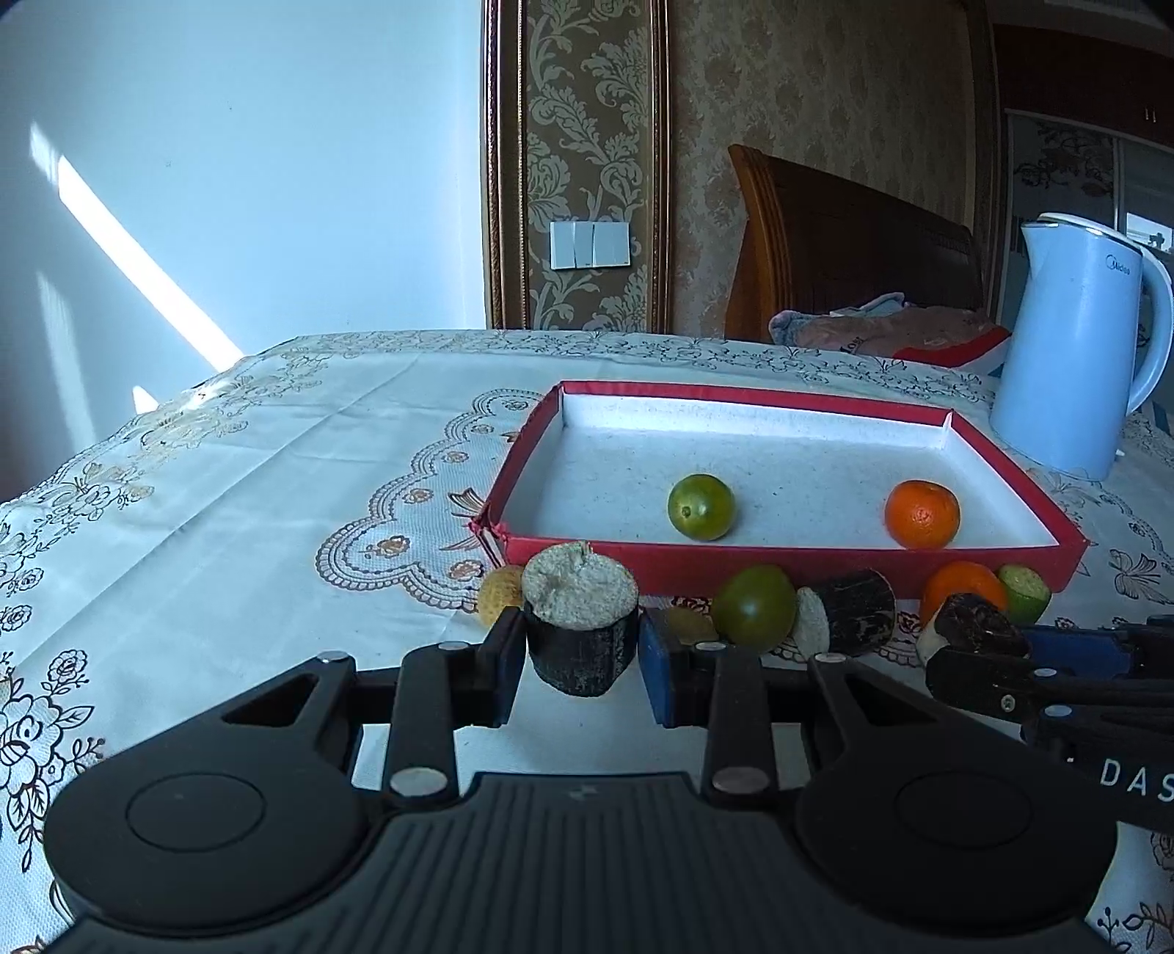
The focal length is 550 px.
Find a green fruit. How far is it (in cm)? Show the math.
Pixel: (698, 501)
Endpoints: (668, 507), (735, 507)
Size in the image = 735 − 668 = 67 px
Real size ≈ 3.4 cm
Distance from the camera = focal length × real size ÷ size in the image = 550 × 3.4 ÷ 67 = 27.9 cm
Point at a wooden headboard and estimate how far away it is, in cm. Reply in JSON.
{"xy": [825, 243], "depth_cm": 125.1}
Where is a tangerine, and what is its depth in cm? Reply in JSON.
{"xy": [923, 514], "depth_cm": 24.8}
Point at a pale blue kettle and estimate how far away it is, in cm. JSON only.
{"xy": [1041, 409], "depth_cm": 36.1}
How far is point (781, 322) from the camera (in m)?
1.14
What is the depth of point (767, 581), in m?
0.20
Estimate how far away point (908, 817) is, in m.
0.05
